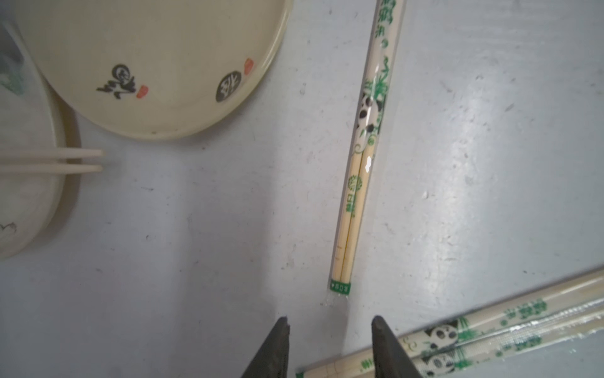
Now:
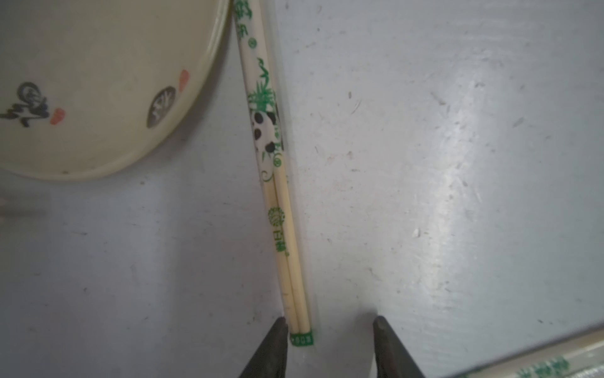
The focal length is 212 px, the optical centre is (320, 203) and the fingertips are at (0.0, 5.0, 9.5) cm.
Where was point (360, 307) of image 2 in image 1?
[376, 257]
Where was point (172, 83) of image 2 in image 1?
[238, 68]
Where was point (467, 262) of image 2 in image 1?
[466, 220]
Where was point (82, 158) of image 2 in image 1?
[163, 124]
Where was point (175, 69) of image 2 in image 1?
[241, 57]
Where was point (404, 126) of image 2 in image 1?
[418, 108]
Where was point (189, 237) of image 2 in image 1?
[238, 194]
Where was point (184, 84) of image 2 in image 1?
[249, 69]
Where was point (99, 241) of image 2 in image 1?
[163, 196]
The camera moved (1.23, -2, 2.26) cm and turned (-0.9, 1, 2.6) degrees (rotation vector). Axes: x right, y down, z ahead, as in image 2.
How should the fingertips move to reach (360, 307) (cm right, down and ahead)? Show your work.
Match in image 1: (376, 257)
Lens distortion: small
With the camera's turn undone = (376, 257) rotated by (0.9, -1, -2.6) degrees = (374, 251)
Shift in y = 251 − 307 = -56 px
Pixels from centre = 251 − 203 = 48 px
Depth = (focal length × move down − pixels from centre × move ahead) / shift = (212 × (-2) − 48 × 2.26) / (-56) = (-424 − 108.48) / (-56) = -532.48 / (-56) = 9.5 cm
Right of the camera ≈ 1.8 cm
Down from the camera ≈ 4.4 cm
From the fingertips = (right, down, depth) − fingertips = (1.8, 4.4, 9.5) − (0.0, 5.0, 9.5) = (1.8, -0.6, 0.0) cm
If I closed now, would that point be between the fingertips? yes
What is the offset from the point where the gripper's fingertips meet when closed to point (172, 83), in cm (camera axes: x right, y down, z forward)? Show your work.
Match in image 1: (238, 68)
Lens distortion: small
With the camera's turn undone = (238, 68) rotated by (0.9, -1, -2.6) degrees = (227, 66)
Shift in x = 227 − 172 = 55 px
Pixels from centre = 227 − 320 = -93 px
Depth = (focal length × move right − pixels from centre × move ahead) / shift = (212 × 1.23 − (-93) × 2.26) / 55 = (260.76 − (-210.18)) / 55 = 470.94 / 55 = 8.6 cm
Right of the camera ≈ -6.0 cm
Down from the camera ≈ -4.6 cm
From the fingertips = (right, down, depth) − fingertips = (-6.0, -4.6, 8.6) − (0.0, 5.0, 9.5) = (-6.0, -9.6, -0.9) cm
If I closed now, would that point be between the fingertips? no
